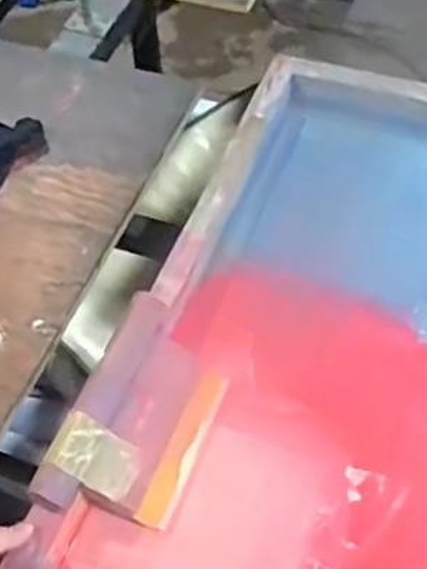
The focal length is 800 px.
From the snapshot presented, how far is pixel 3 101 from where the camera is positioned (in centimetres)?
102.2

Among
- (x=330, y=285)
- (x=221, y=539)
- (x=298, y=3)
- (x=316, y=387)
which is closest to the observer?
(x=221, y=539)

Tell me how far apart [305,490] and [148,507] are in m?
0.131

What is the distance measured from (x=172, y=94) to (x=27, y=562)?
1.990 feet

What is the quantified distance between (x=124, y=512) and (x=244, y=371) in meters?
0.172

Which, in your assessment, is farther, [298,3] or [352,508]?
[298,3]

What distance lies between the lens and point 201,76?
91.90 inches

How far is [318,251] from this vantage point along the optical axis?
82.0cm

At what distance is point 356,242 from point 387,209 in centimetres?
6.0

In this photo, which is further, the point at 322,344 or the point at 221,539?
the point at 322,344

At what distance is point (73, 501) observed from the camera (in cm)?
60.8

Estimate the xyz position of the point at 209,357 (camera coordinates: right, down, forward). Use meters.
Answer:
(-0.003, 0.067, 0.717)

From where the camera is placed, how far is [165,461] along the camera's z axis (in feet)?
2.123

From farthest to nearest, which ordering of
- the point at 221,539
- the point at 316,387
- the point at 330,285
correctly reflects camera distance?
the point at 330,285
the point at 316,387
the point at 221,539

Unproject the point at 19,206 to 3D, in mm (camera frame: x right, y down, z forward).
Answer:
(-214, -85, 882)

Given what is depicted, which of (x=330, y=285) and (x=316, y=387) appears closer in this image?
(x=316, y=387)

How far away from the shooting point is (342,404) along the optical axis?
0.702 m

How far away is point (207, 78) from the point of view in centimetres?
230.8

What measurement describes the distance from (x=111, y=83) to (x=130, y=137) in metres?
0.091

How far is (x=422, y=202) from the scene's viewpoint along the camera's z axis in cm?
86.1

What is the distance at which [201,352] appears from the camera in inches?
28.42

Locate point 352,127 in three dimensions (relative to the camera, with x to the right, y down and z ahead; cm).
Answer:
(15.7, -17.7, 92.8)

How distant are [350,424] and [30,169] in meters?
0.468
